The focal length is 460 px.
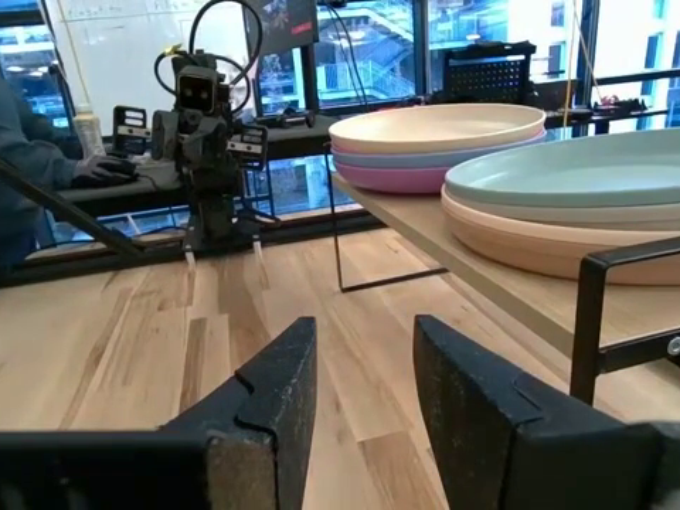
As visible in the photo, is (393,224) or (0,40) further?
(0,40)

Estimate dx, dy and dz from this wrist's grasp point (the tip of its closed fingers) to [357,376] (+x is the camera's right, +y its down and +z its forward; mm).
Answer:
(8, 89, 301)

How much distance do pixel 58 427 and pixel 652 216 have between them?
0.435 m

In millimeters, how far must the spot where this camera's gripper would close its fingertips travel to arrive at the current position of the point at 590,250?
137

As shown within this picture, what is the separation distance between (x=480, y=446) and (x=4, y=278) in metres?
0.819

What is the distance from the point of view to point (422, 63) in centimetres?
361.1

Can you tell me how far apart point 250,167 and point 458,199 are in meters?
0.380

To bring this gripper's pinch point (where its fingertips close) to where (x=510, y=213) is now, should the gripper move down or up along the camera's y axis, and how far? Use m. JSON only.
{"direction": "up", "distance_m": 0.039}

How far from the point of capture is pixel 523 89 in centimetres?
236.3

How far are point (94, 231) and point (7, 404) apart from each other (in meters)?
0.346

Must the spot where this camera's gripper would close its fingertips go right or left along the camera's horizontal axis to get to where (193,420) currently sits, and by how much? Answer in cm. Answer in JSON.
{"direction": "left", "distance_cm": 2.6}

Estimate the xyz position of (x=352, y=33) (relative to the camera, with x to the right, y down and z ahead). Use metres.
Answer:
(0.088, -1.678, 3.477)

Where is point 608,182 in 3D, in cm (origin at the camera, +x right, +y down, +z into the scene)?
(18.1, -4.9, 31.4)

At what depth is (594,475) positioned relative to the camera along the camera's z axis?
4.7 cm

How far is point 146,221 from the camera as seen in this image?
40.29 inches

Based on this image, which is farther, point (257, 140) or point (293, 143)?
point (293, 143)

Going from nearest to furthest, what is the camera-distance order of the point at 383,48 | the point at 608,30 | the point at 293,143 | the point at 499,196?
the point at 499,196, the point at 293,143, the point at 383,48, the point at 608,30

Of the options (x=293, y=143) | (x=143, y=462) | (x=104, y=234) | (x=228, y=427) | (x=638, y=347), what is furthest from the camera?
(x=293, y=143)

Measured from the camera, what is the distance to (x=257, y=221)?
0.793 metres

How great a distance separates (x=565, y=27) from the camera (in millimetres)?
3805

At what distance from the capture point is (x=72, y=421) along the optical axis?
0.377 m

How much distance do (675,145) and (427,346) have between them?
315 millimetres

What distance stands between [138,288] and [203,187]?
181 millimetres

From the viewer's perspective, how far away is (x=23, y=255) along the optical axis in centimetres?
75.6

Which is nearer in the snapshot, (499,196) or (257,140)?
(499,196)

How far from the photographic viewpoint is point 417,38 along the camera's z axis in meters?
3.571

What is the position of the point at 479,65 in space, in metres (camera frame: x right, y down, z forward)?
(0.672, -0.914, 2.236)
